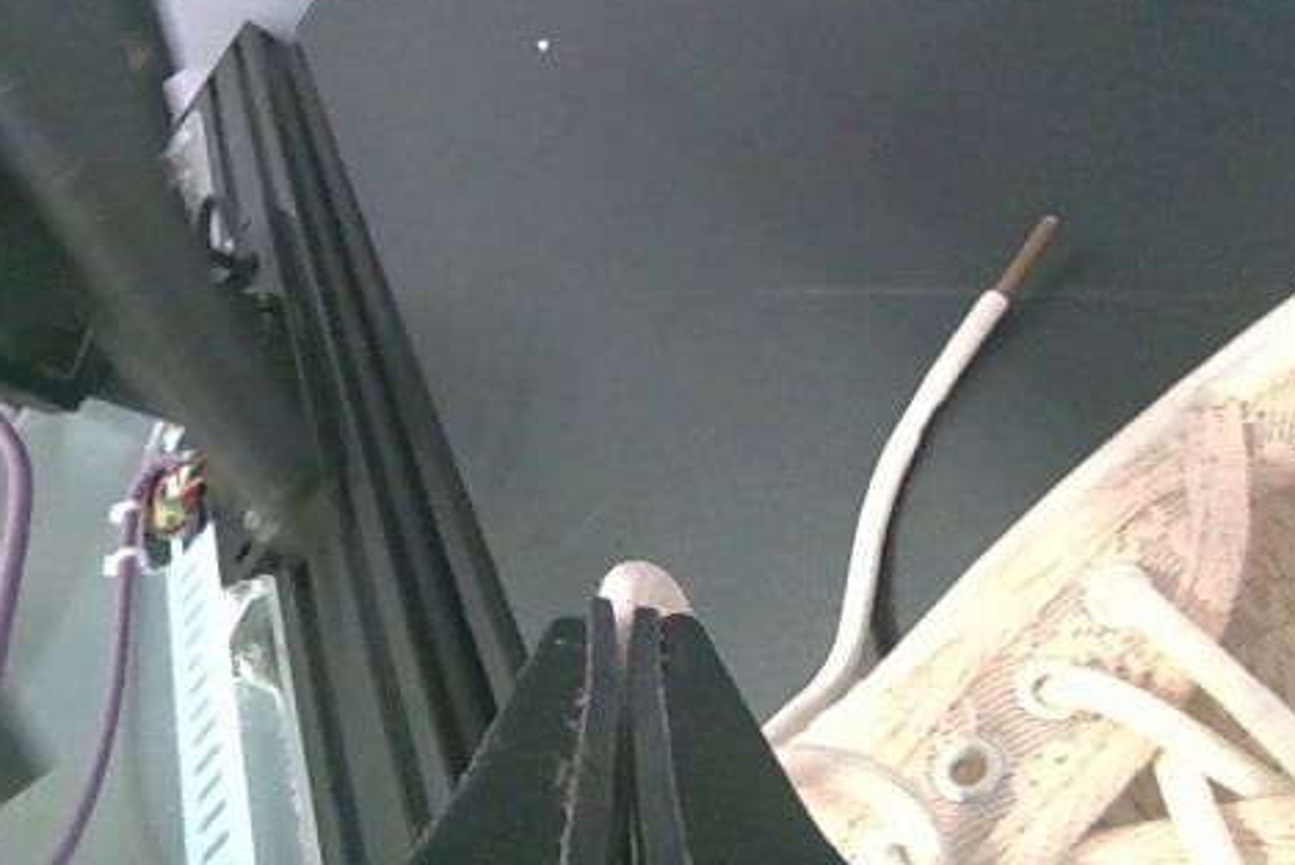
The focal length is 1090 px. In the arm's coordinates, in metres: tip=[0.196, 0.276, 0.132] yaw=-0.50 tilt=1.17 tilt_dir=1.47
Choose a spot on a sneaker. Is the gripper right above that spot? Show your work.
Sneaker: pixel (1185, 719)
Going straight down, the gripper lands at: (996, 767)
Error right in the picture ≈ 0.023 m
Error up in the picture ≈ 0.004 m
Picture right, in the arm's axes = (cos(yaw), sin(yaw)) = (cos(-0.50), sin(-0.50)) = (0.878, -0.479)
Picture up, in the arm's axes = (-sin(yaw), cos(yaw)) = (0.479, 0.878)
Move = error right · picture right + error up · picture up = 0.023 · (0.878, -0.479) + 0.004 · (0.479, 0.878) = (0.022, -0.008) m
Target = tip + move = (0.196, 0.276) + (0.022, -0.008) = (0.218, 0.268) m
Length of the move = √(0.022² + (-0.008)²) = 0.023 m
Lined up (within 0.02 m)? 0.023 ≥ 0.02, so no
